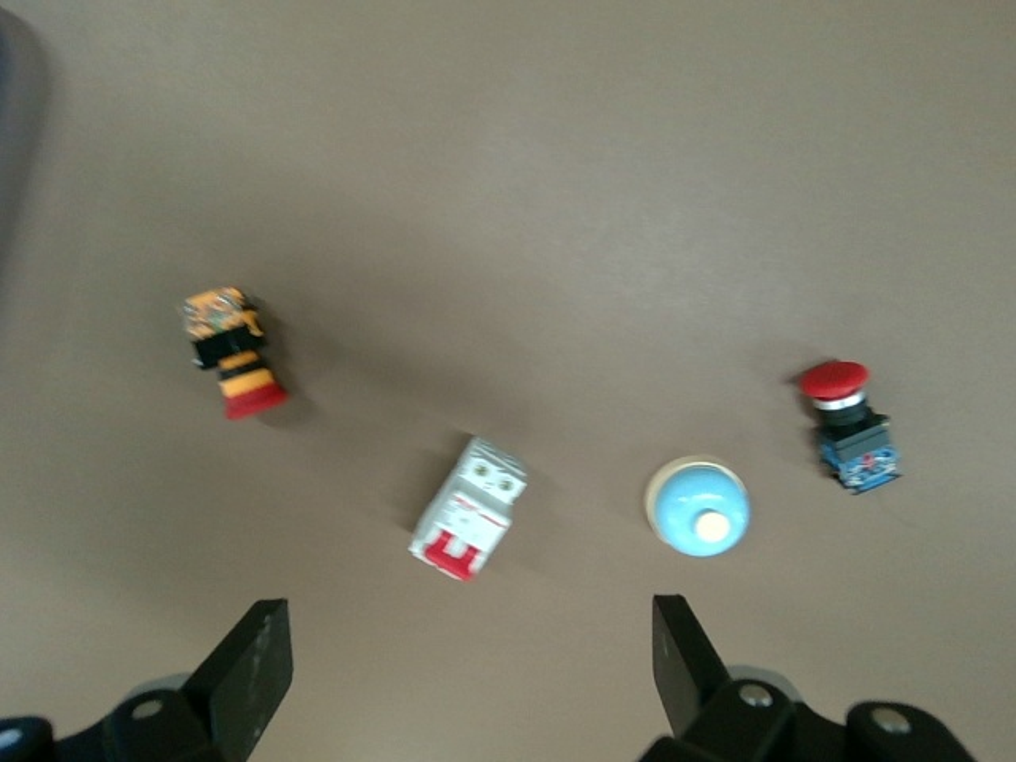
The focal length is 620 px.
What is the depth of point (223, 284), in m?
0.38
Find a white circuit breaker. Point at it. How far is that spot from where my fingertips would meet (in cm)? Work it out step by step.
Where the fingertips would meet: pixel (471, 607), depth ≈ 16.4 cm
White circuit breaker: pixel (467, 519), depth ≈ 35.0 cm
Ahead = object depth − fingertip depth = 35.0 − 16.4 = 18.6 cm
Right of the fingertips ≈ -1.4 cm
Down from the fingertips ≈ 1.8 cm
Total distance = √(ahead² + right² + down²) = √(18.6² + (-1.4)² + 1.8²) = 18.7 cm
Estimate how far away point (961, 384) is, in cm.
39.6
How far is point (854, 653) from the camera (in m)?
0.44
